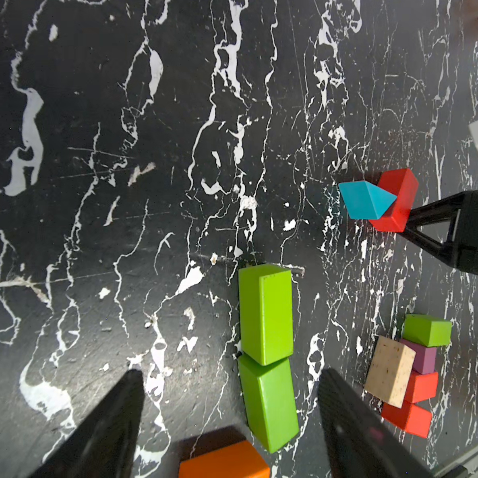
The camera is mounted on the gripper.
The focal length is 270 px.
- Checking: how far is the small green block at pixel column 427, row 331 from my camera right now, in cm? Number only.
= 31.8
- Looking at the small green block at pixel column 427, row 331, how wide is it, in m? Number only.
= 0.034
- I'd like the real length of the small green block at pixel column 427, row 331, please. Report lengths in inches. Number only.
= 2.4
